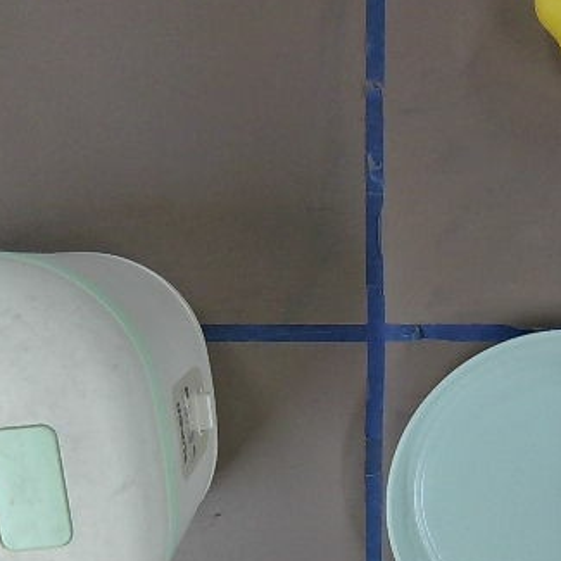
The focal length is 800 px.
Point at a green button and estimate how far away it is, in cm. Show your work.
Pixel: (21, 456)
Endpoints: (18, 427), (37, 548)
Size in the image = sqrt((37 - 18)^2 + (548 - 427)^2) = 122 px
Physical size ≈ 4.5 cm
Depth = focal length * physical size / size in the image = 800 * 4.5 / 122 = 29.5 cm
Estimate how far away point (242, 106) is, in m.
0.431
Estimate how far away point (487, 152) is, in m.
0.438
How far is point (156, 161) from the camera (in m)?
0.436
